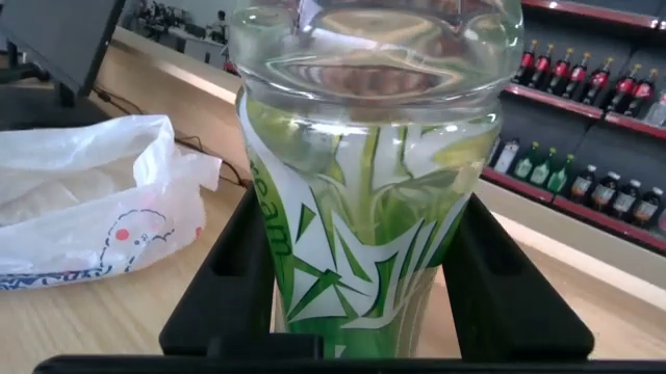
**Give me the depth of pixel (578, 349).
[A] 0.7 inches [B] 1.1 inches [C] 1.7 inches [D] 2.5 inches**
D

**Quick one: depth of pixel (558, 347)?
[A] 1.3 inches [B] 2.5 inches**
B

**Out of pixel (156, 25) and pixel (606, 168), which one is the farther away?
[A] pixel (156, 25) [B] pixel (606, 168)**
A

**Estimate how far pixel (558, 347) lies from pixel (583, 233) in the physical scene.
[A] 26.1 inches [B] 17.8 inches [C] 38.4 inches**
B

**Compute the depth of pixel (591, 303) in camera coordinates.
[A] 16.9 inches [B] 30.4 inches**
A

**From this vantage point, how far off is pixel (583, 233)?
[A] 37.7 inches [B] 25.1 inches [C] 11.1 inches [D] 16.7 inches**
D

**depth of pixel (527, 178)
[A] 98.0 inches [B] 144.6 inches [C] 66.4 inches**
C

